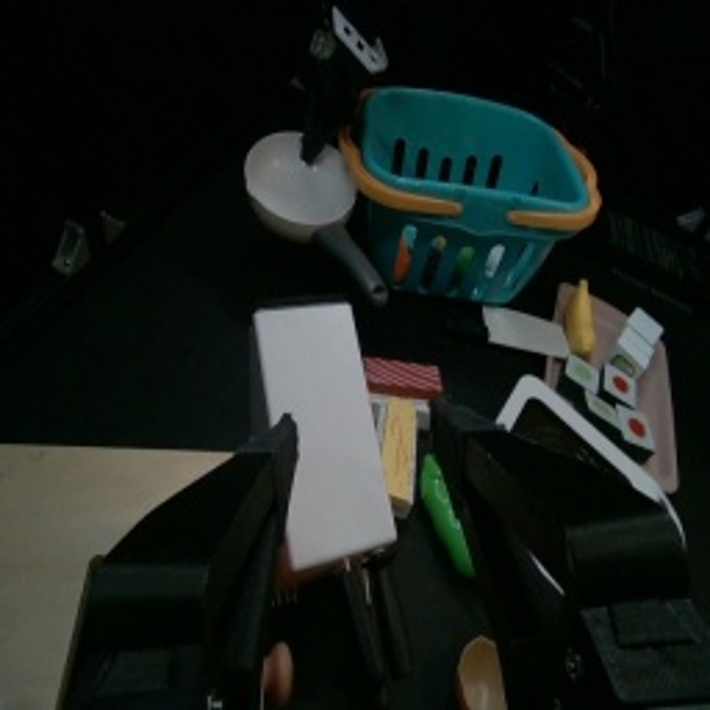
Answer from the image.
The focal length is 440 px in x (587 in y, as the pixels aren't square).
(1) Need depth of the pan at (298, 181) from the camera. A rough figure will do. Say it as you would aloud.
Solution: forty-eight centimetres
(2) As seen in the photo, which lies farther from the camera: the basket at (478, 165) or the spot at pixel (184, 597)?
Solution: the basket at (478, 165)
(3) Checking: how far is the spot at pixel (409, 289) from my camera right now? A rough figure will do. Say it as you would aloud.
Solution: forty-nine centimetres
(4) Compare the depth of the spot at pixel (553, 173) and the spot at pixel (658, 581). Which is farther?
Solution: the spot at pixel (553, 173)
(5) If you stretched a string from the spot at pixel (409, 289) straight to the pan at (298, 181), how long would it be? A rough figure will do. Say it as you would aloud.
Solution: fifteen centimetres
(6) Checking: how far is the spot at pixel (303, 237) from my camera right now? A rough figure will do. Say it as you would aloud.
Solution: forty-four centimetres
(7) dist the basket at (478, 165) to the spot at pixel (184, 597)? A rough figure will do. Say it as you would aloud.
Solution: fifty-seven centimetres
